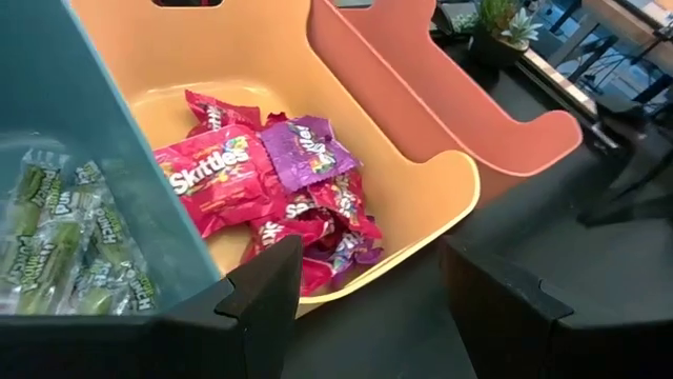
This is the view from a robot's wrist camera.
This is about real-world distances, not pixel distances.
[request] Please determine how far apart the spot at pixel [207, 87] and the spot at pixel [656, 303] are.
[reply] Roughly 570mm
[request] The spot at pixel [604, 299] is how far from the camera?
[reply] Roughly 376mm
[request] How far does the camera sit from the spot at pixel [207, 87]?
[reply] Roughly 347mm
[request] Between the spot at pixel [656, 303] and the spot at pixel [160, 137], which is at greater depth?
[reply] The spot at pixel [656, 303]
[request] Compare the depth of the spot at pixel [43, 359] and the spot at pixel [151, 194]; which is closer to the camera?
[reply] The spot at pixel [43, 359]
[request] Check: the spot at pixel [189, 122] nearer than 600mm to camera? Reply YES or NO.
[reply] YES
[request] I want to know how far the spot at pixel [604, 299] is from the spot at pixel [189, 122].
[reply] Roughly 476mm
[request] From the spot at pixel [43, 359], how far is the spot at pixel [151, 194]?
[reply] Roughly 133mm
